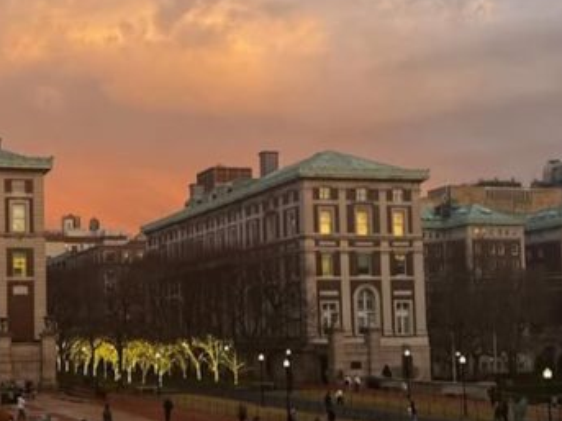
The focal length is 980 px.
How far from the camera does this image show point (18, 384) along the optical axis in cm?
7267

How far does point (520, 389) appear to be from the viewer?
78196mm

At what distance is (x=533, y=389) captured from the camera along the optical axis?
7777 centimetres

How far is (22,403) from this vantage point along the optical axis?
49346mm

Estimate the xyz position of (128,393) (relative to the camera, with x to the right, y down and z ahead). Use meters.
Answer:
(-11.10, 13.47, 70.21)

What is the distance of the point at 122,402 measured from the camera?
206ft

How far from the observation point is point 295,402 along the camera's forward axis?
64.9 metres

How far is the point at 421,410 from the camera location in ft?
195

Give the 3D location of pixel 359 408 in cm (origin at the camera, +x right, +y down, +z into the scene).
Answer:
(474, 1218, 6060)

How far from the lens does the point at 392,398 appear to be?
6866 cm

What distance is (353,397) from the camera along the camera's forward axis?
7028 cm
